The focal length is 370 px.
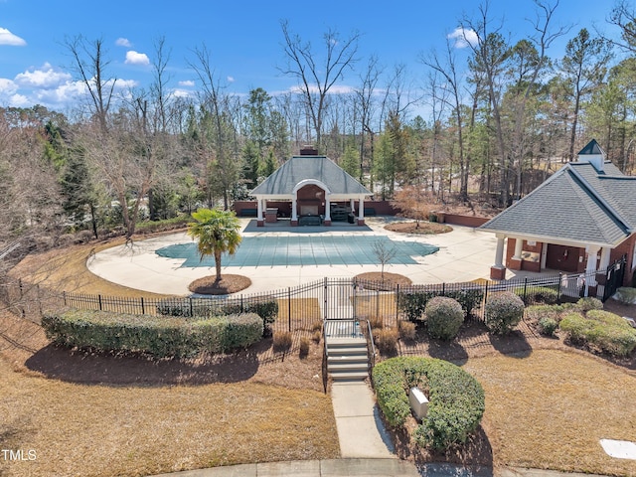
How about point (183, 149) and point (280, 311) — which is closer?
point (280, 311)

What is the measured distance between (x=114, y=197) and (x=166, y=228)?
10083 mm

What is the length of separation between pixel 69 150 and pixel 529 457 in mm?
35339

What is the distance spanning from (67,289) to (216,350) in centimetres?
964

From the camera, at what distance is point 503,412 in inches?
352

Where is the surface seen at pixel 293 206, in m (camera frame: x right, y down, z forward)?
(-2.07, -2.75, 31.81)

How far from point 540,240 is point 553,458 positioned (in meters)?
11.2

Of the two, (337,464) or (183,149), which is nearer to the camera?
(337,464)

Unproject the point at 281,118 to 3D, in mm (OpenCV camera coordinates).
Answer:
(-6628, -21880, 68375)

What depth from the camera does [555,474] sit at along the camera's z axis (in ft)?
24.0

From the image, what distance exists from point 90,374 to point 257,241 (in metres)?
16.0

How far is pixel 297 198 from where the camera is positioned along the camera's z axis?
34.7 meters

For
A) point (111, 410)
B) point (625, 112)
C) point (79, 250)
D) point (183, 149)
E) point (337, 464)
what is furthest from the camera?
point (183, 149)

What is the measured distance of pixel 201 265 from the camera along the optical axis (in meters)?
19.8

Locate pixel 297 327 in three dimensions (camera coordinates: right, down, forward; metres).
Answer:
(-0.67, 2.94, 12.36)

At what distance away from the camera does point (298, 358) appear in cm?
1097

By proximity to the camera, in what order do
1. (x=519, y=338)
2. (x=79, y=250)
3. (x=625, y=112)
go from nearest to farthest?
(x=519, y=338)
(x=79, y=250)
(x=625, y=112)

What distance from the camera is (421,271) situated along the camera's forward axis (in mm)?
18719

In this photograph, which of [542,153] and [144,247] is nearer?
[144,247]

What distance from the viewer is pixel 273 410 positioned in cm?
891

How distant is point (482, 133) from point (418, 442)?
38.4 meters

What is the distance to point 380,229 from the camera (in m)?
31.0

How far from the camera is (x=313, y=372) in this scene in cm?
1047
